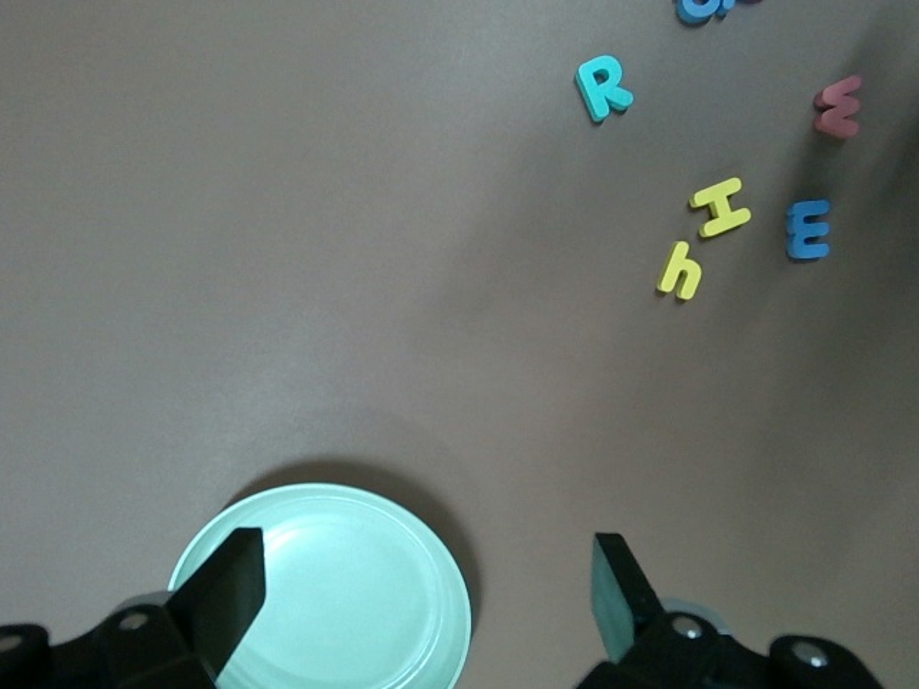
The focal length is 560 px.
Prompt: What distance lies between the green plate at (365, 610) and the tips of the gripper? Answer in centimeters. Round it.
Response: 26 centimeters

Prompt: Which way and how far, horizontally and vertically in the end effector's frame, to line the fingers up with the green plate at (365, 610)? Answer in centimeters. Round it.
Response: left 6 centimeters / down 14 centimeters

